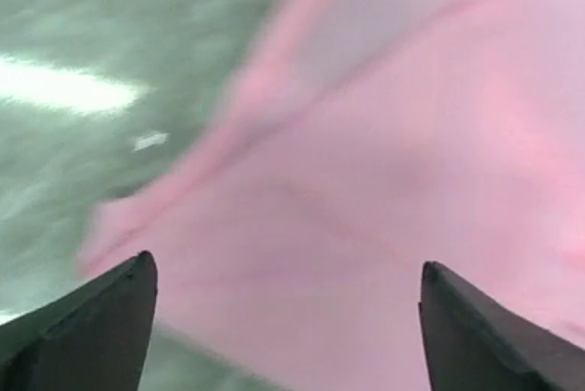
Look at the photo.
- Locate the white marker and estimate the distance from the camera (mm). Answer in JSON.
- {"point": null, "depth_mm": null}
